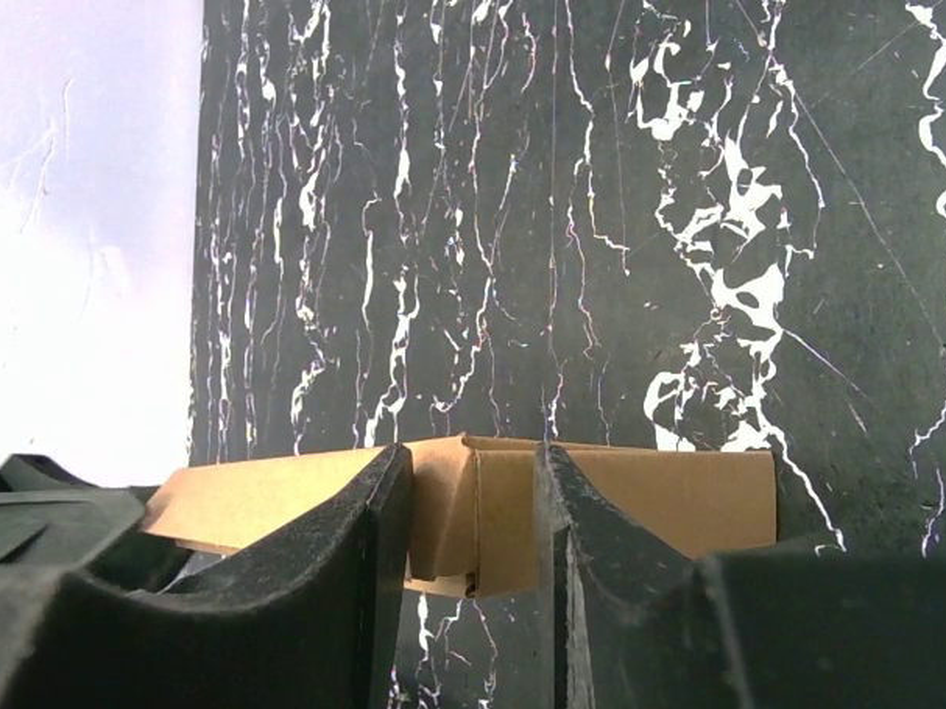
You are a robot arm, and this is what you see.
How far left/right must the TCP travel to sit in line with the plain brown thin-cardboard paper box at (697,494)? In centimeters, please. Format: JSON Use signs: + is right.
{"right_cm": 6.5}
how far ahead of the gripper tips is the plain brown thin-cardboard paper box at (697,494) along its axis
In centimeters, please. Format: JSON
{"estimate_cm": 2.0}
